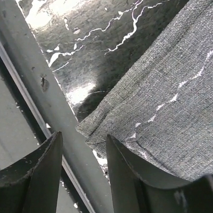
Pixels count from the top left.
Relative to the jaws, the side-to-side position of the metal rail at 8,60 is 0.060 metres to the left.
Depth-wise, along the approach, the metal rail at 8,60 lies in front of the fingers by 0.061 metres.
